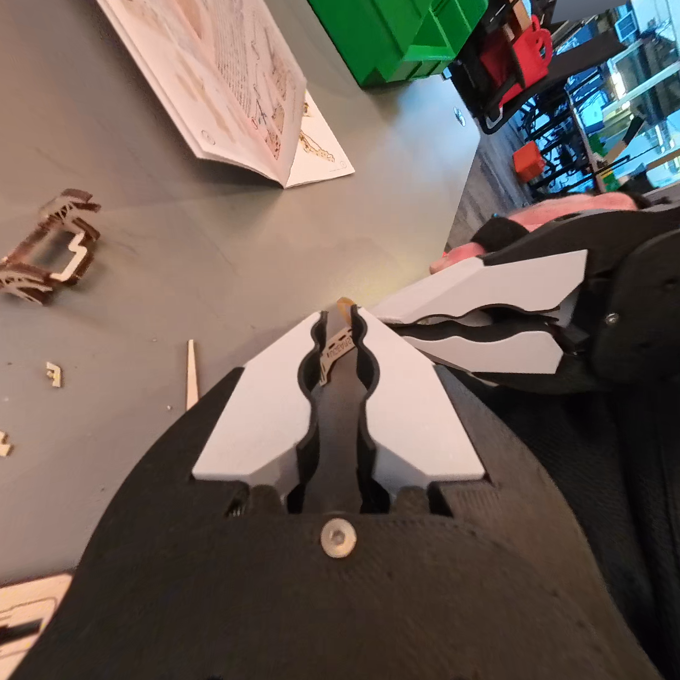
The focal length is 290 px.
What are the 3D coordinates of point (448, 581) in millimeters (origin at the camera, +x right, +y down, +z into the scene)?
(17, 37, 44)

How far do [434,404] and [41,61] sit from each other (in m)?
0.22

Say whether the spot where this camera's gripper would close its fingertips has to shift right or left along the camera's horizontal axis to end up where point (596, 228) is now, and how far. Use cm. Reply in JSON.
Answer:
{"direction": "right", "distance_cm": 10.3}

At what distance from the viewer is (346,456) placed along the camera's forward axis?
0.577ft

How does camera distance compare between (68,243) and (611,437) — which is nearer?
(68,243)

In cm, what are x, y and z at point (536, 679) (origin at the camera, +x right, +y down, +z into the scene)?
(2.5, 4.3, 3.6)

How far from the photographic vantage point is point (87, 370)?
0.362 ft

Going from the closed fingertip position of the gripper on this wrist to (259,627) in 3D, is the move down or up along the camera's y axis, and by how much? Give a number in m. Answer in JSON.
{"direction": "down", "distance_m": 0.056}

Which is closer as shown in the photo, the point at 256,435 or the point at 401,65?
the point at 256,435

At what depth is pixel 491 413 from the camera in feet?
0.26

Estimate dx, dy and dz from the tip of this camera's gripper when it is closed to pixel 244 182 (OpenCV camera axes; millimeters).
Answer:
(-60, -83, 28)

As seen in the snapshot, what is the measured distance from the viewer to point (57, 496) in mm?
97

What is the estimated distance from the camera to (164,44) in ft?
0.42

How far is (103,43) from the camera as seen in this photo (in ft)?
0.48

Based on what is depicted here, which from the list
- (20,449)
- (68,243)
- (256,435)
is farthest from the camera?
(68,243)

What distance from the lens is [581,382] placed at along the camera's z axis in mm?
146

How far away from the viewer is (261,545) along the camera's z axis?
48 mm

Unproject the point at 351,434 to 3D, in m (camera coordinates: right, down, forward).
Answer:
(0.007, 0.060, 0.183)

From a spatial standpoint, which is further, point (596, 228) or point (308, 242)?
point (308, 242)

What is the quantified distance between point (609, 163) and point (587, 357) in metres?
4.90

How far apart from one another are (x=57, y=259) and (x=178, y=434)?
99mm

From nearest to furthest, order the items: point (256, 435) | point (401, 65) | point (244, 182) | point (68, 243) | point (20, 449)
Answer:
point (256, 435) < point (20, 449) < point (68, 243) < point (244, 182) < point (401, 65)

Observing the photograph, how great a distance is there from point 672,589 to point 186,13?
0.38 meters

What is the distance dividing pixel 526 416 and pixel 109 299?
25.3cm

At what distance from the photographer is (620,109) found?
411.0 centimetres

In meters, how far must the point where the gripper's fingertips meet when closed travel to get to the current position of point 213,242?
0.08

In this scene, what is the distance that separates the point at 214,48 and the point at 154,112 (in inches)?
2.27
